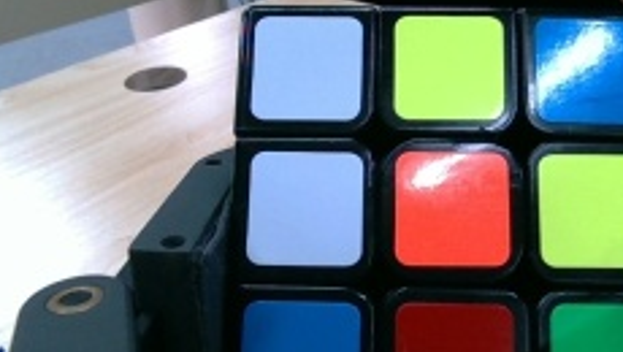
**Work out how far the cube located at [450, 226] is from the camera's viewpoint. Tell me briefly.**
3.2 inches or so.

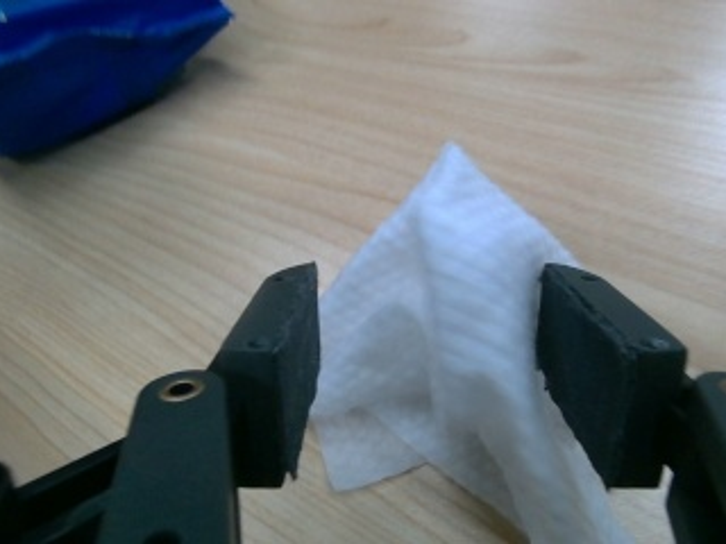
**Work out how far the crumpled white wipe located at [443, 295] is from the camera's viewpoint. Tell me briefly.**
3.6 inches or so.

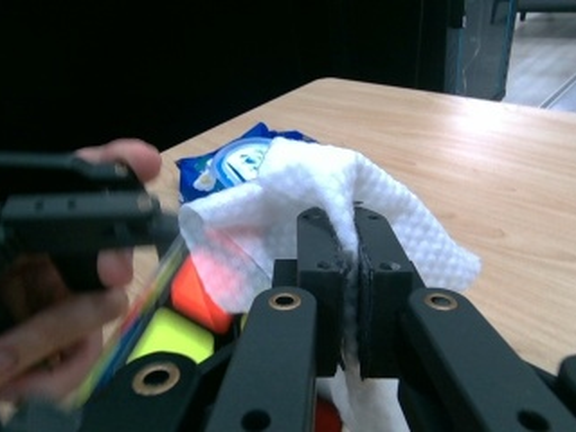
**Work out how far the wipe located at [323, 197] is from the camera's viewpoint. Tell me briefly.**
3.8 inches or so.

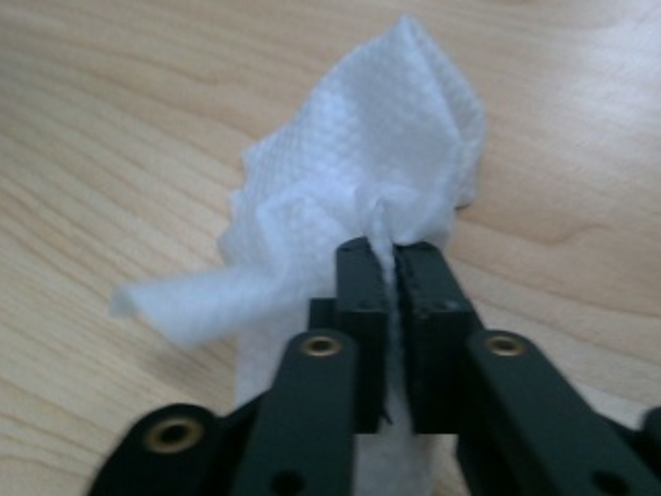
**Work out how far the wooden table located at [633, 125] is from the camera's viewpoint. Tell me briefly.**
5.5 inches or so.

